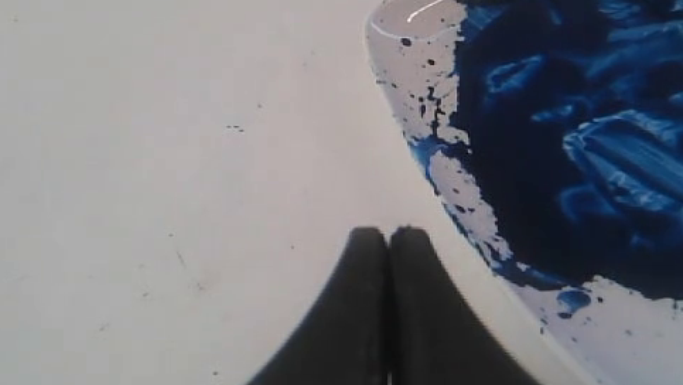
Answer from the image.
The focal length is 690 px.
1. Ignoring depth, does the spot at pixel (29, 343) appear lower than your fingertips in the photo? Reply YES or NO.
YES.
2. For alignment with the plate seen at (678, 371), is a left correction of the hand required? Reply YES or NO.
NO
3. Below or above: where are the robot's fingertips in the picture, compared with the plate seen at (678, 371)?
In the picture, the robot's fingertips are above the plate seen at (678, 371).
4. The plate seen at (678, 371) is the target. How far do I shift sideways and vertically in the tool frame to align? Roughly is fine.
It's 8 cm right and 7 cm down.
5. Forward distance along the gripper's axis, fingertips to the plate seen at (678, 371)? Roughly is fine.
Around 6 cm forward.
